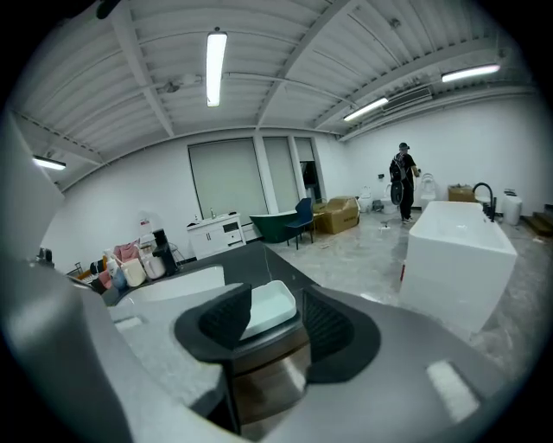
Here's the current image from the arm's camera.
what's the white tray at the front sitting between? the two black gripper fingers
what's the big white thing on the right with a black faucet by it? a bathtub
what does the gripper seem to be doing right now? it looks like it's reaching for the white tray between its fingers.
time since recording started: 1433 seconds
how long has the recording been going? it's been going for 1433 seconds.
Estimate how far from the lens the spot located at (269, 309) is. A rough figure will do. About 20 cm.
